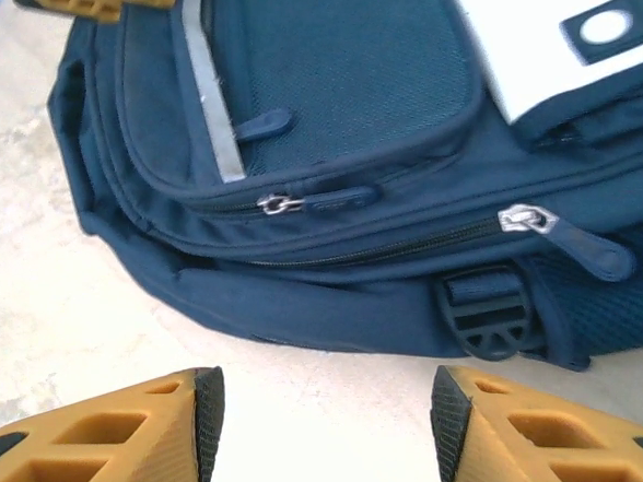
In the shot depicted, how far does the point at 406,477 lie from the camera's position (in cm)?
19.0

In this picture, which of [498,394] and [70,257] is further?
[70,257]

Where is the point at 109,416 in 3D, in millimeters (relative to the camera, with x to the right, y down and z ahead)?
(-36, 30, 73)

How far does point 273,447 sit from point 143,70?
0.191 m

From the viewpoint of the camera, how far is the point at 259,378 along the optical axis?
23.0cm

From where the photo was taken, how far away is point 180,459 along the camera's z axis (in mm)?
71

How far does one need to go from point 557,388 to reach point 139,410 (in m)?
0.175

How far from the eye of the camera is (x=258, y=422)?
0.728ft

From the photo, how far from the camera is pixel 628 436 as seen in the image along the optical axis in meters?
0.063

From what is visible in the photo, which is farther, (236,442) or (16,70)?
(16,70)

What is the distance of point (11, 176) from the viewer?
37.5 centimetres

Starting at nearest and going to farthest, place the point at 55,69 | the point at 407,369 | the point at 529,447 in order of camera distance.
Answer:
1. the point at 529,447
2. the point at 407,369
3. the point at 55,69

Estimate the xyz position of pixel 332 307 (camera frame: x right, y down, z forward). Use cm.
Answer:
(0.4, 2.4, 15.7)

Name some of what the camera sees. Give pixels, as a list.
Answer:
- strap buckle (491,316)
- backpack (349,82)

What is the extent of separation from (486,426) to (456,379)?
0.016 m

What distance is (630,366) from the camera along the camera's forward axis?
0.576 feet

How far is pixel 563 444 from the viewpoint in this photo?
70 mm
